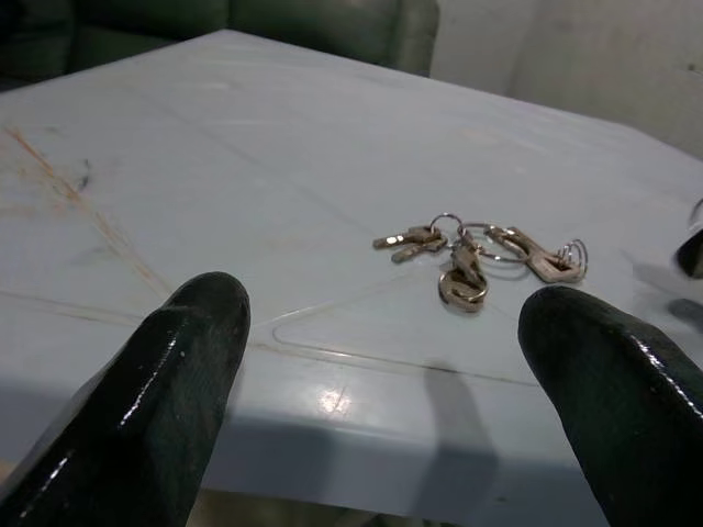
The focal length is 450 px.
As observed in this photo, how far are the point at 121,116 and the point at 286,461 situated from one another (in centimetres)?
29.0

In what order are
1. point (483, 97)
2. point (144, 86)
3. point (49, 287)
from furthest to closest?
point (483, 97), point (144, 86), point (49, 287)

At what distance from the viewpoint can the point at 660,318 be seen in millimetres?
225

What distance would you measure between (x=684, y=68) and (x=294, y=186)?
94.5 centimetres

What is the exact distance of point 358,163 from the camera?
338 mm

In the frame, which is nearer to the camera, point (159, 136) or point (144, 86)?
point (159, 136)

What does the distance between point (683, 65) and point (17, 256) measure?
43.24 inches

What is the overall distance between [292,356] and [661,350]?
4.44 inches

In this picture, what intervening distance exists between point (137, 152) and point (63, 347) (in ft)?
0.564

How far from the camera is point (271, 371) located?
148 millimetres

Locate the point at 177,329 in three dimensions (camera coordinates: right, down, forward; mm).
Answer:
(-28, 11, 72)

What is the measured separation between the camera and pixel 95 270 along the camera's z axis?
173mm

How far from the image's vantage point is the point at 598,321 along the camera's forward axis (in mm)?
79

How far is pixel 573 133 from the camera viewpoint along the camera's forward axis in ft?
2.101

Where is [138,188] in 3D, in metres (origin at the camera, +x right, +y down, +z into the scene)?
(-0.114, -0.040, 0.236)

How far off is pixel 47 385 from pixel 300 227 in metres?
0.132

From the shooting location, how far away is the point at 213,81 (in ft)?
1.517

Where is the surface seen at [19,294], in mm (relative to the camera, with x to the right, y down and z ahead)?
(-116, 11, 155)

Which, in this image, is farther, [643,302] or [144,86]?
[144,86]

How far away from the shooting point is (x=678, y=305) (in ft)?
0.786

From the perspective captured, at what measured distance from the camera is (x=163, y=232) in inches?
8.10

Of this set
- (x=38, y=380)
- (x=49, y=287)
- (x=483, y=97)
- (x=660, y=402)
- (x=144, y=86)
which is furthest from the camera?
(x=483, y=97)

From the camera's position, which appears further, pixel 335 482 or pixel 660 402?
pixel 335 482
